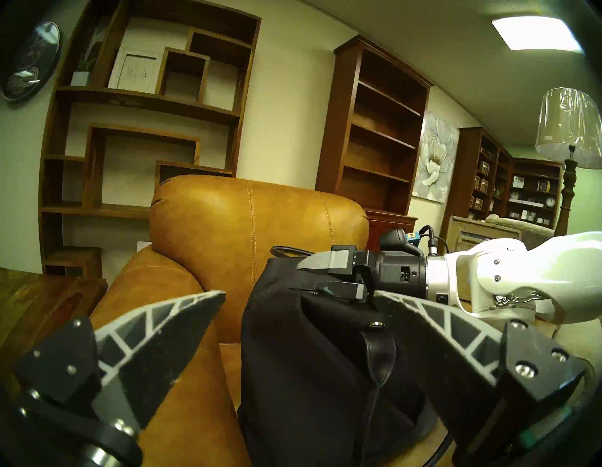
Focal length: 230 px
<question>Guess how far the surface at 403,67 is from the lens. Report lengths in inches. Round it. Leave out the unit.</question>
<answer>68</answer>
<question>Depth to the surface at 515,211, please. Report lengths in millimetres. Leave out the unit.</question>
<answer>3463</answer>
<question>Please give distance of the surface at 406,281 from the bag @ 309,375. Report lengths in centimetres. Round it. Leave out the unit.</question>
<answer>16</answer>
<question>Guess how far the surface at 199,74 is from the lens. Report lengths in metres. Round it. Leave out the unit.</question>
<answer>1.35</answer>
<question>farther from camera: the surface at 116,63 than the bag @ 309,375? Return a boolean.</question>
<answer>true</answer>
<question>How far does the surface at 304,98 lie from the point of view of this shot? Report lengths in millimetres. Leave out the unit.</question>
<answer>1781</answer>
